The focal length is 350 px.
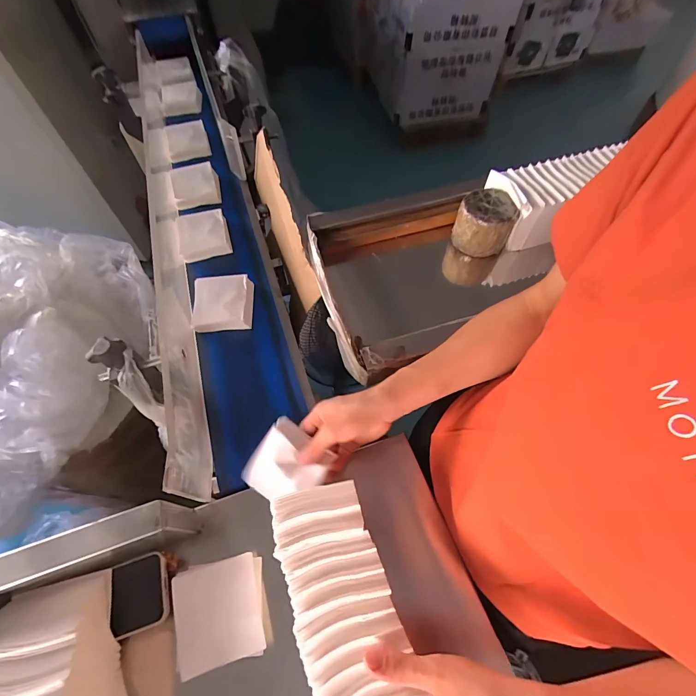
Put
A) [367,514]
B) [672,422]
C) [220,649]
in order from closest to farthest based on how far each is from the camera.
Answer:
[672,422] < [220,649] < [367,514]

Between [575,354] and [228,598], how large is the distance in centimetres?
43.8

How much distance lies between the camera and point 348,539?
36.0 centimetres

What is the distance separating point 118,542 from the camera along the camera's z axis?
35.2 centimetres

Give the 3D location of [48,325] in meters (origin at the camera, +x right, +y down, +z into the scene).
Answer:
(-0.614, -0.045, 0.717)

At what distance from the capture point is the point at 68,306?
818mm

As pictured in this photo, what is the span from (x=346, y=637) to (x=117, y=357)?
418mm

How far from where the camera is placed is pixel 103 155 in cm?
139.7

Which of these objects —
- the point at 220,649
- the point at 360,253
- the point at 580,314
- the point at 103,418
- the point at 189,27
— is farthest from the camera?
the point at 189,27

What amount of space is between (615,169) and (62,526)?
4.741 feet

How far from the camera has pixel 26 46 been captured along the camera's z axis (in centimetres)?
116.3

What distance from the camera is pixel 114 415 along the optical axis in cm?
76.8

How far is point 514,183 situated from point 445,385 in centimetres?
36.6

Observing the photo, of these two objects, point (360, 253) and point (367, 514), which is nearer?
point (367, 514)

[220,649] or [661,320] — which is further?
[220,649]

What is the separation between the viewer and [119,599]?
0.424 meters

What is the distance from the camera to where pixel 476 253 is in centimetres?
61.3

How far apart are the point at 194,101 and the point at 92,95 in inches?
29.82

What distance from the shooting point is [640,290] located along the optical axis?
20.5 centimetres

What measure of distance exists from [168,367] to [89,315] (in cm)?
57.9

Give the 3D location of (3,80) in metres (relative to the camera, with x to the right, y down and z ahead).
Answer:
(-1.060, -0.818, 1.100)

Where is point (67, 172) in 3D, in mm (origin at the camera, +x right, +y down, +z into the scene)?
(-1096, -683, 1388)

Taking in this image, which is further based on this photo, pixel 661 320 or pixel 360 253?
pixel 360 253
